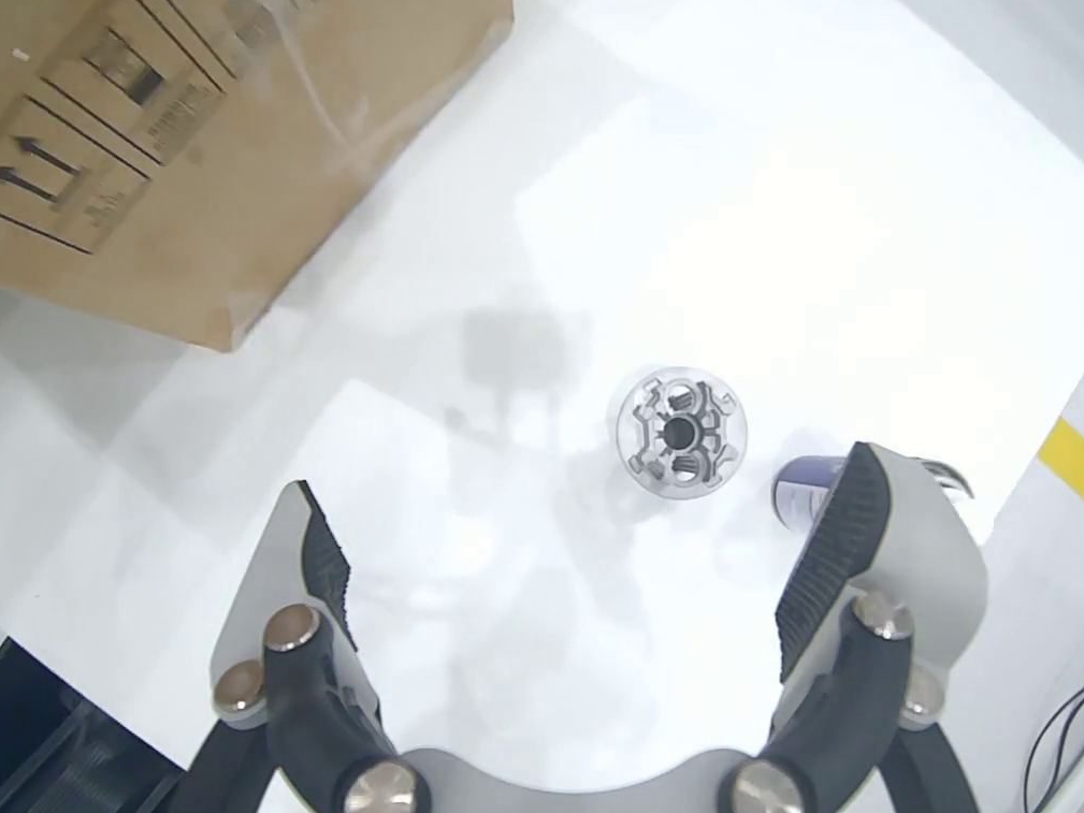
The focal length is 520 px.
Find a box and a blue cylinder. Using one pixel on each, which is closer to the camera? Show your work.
Box: pixel (198, 64), depth ≈ 14.5 cm
Blue cylinder: pixel (801, 493), depth ≈ 26.2 cm
Depths: 14.5 < 26.2
Closer: box
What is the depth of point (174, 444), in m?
0.272
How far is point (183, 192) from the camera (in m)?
0.173
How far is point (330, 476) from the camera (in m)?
0.278
